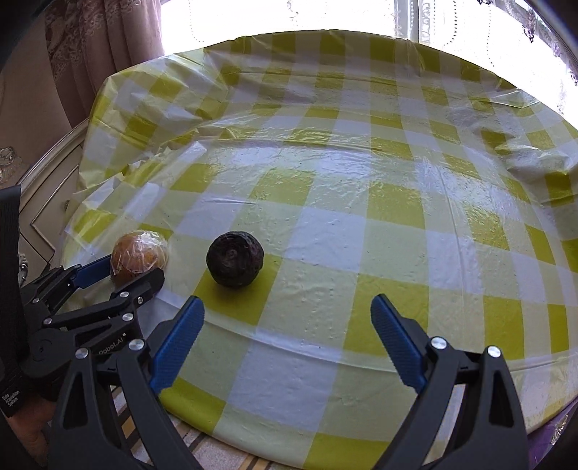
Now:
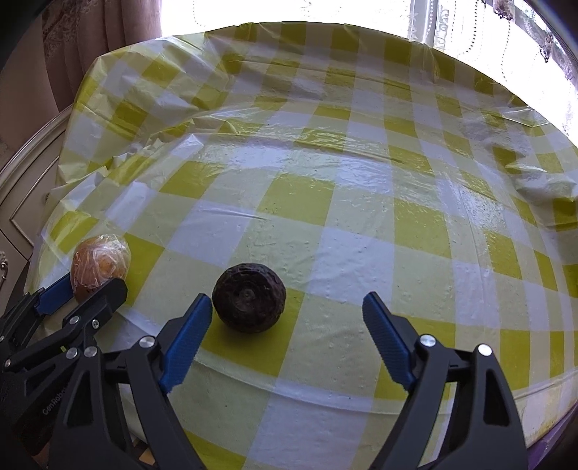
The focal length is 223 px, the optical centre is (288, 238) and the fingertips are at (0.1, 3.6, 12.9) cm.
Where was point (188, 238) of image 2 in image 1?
[193, 222]
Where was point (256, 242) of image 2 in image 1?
[246, 221]
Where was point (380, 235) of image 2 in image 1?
[353, 211]
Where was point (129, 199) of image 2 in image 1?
[143, 197]
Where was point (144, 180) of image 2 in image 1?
[156, 181]
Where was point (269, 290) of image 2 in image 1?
[247, 248]
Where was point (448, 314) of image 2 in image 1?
[420, 277]
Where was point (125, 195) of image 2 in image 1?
[140, 194]
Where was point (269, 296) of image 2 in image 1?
[247, 253]
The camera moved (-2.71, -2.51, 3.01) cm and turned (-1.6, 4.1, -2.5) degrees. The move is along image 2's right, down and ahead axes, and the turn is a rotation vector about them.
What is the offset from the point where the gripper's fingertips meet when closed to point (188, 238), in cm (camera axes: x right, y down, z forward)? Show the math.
Same point in image 1: (193, 222)
Lens distortion: small
With the camera's turn undone = (193, 222) rotated by (1.6, -4.1, 2.5) degrees = (174, 210)
Shift in y = 210 − 238 = -28 px
Pixels from centre = 210 − 238 = -28 px
Depth = (focal length × move down − pixels from centre × move ahead) / shift = (223 × (-2.51) − (-28) × 3.01) / (-28) = (-559.73 − (-84.28)) / (-28) = -475.45 / (-28) = 17.0 cm
Right of the camera ≈ -8.1 cm
Down from the camera ≈ 0.0 cm
From the fingertips = (right, down, depth) − fingertips = (-8.1, 0.0, 17.0) − (0.1, 3.6, 12.9) = (-8.2, -3.6, 4.1) cm
Between the fingers? no
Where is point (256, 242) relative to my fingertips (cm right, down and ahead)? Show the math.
Same point in image 1: (246, 221)
Lens distortion: small
With the camera's turn undone = (246, 221) rotated by (1.6, -4.1, 2.5) degrees = (230, 212)
Shift in y = 212 − 242 = -30 px
Pixels from centre = 212 − 238 = -26 px
Depth = (focal length × move down − pixels from centre × move ahead) / shift = (223 × (-2.51) − (-26) × 3.01) / (-30) = (-559.73 − (-78.26)) / (-30) = -481.47 / (-30) = 16.0 cm
Right of the camera = (x − centre x) × depth / focal length = (256 − 288) × 16.0 / 223 = -2.3 cm
Down from the camera = (y − centre y) × depth / focal length = (242 − 238) × 16.0 / 223 = 0.3 cm
From the fingertips = (right, down, depth) − fingertips = (-2.3, 0.3, 16.0) − (0.1, 3.6, 12.9) = (-2.4, -3.3, 3.1) cm
Between the fingers? no
